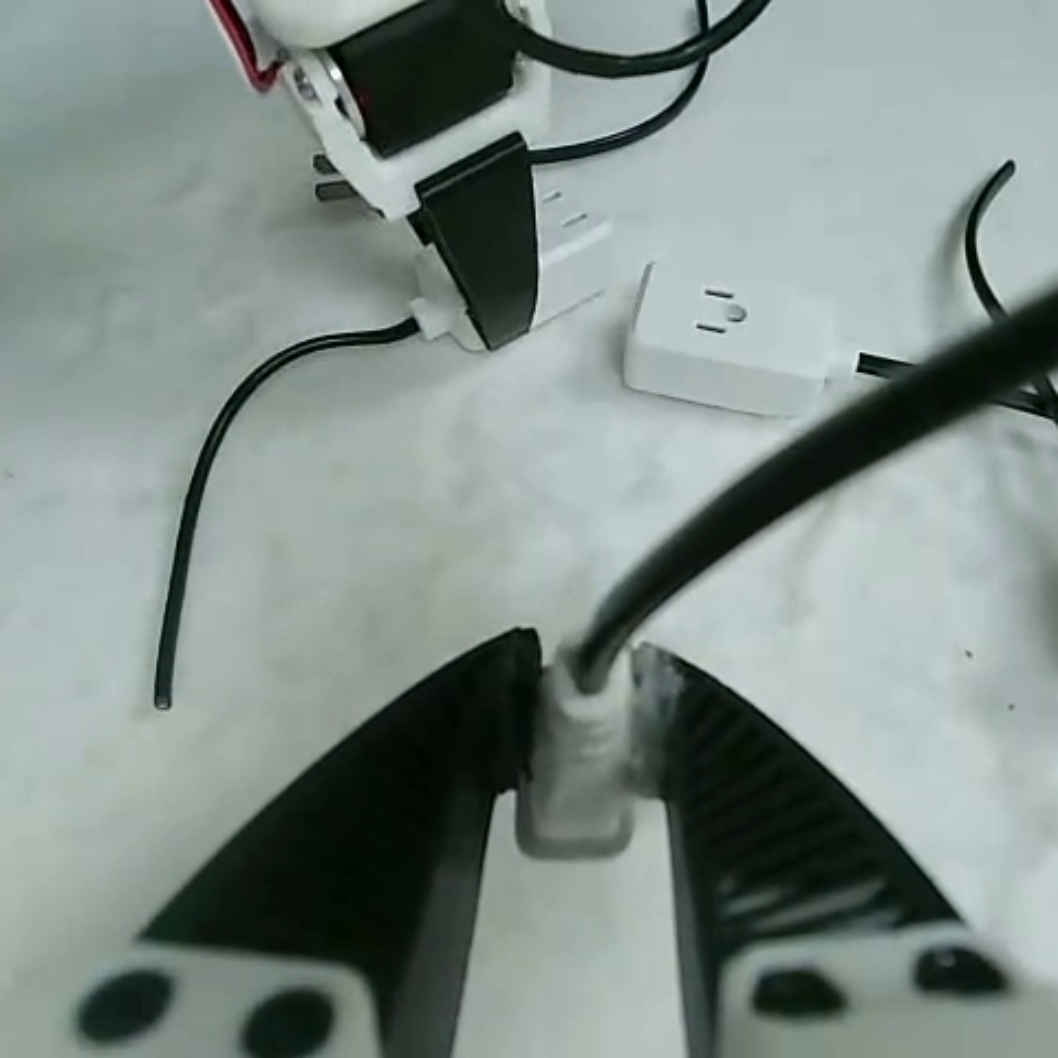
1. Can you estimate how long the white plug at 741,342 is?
I'd guess 5.0 cm.
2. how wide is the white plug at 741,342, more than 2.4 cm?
Yes.
